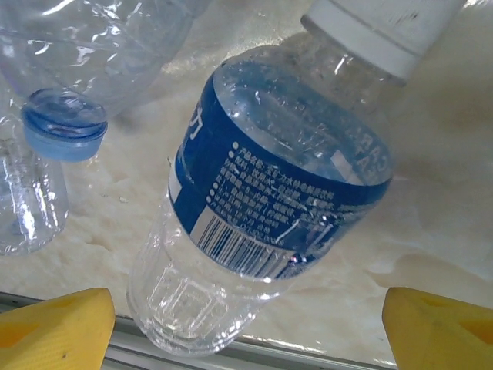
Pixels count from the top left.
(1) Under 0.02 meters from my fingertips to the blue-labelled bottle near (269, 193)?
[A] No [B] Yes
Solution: A
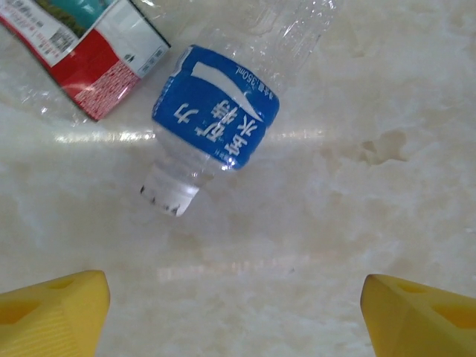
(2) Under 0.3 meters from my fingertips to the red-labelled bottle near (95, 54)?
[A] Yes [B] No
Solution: A
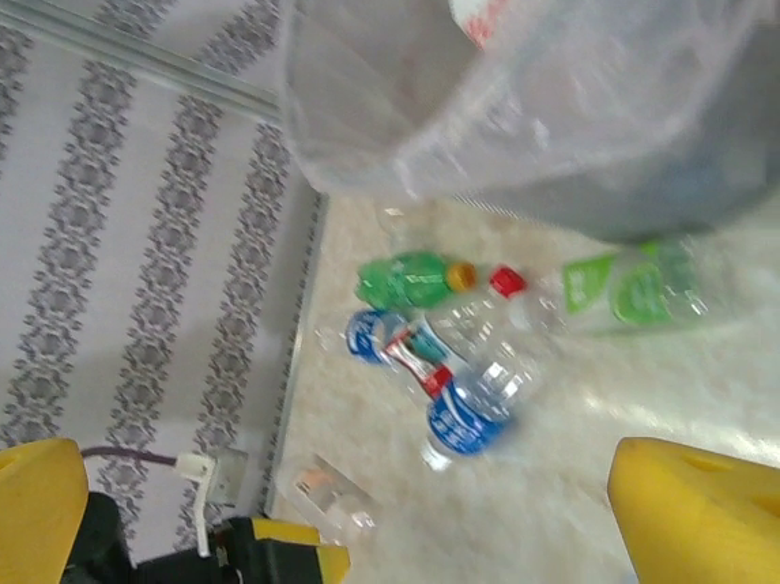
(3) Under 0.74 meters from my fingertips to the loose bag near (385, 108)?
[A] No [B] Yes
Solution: B
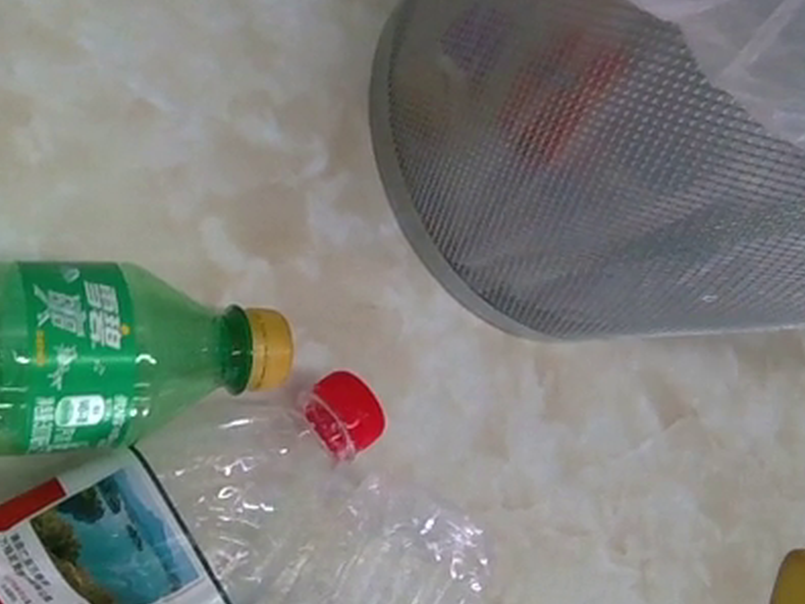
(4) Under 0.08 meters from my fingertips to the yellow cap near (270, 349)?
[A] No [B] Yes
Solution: A
